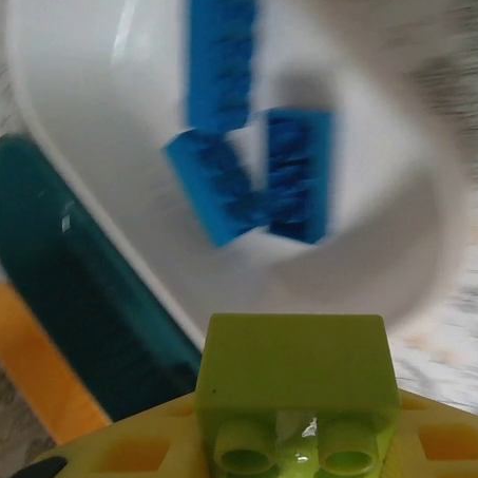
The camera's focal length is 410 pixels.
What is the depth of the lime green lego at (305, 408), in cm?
6.7
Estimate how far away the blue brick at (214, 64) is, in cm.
20.2
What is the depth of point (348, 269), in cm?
22.8
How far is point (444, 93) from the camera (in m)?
0.172
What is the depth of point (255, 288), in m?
0.254
